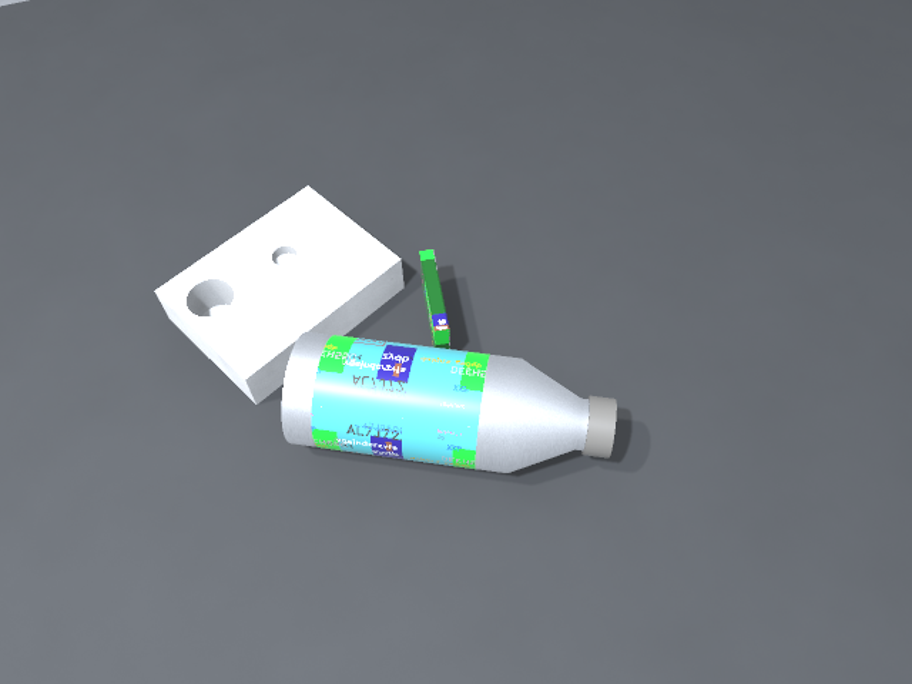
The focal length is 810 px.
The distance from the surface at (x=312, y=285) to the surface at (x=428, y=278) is 66 millimetres.
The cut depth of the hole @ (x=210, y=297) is 25 millimetres.
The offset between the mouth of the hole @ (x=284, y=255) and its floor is 7 millimetres.
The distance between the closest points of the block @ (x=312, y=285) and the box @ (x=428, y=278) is 11 millimetres.
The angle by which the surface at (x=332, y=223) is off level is 0°.
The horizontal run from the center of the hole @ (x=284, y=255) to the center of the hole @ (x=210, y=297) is 49 millimetres.
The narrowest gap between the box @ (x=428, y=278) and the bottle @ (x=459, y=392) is 12 millimetres.
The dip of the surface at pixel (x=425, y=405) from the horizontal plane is 30°.
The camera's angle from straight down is 33°.
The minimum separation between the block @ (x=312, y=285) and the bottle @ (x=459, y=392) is 8 millimetres.
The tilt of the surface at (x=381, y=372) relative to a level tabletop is 3°.
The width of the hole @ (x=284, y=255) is 15 millimetres.
